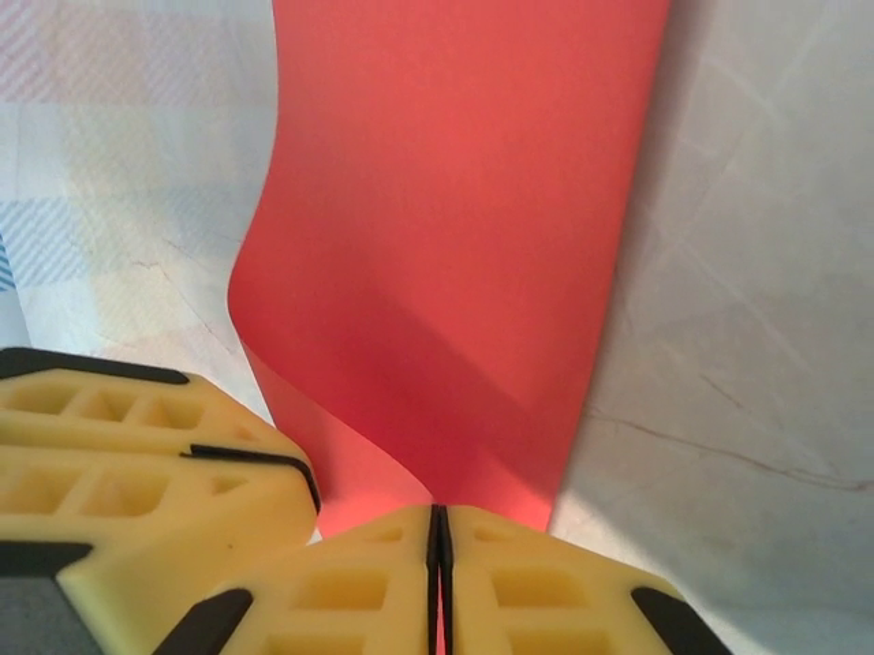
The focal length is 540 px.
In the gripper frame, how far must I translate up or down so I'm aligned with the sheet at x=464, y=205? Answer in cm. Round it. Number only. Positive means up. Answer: 5
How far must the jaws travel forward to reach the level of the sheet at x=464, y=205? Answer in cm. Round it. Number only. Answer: 3
